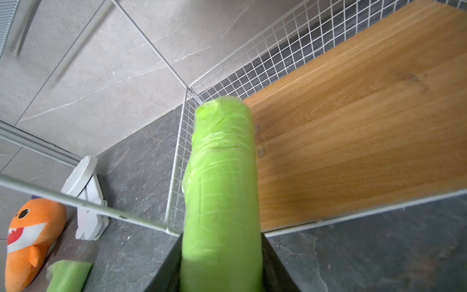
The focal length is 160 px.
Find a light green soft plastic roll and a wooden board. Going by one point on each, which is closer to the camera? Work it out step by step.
Light green soft plastic roll: pixel (221, 244), depth ≈ 6.7 cm
Wooden board: pixel (360, 122), depth ≈ 15.6 cm
Compare the depths: 6.7 < 15.6
Closer to the camera: light green soft plastic roll
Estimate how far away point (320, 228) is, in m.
0.143
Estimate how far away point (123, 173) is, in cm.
41.9
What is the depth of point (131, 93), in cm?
44.0
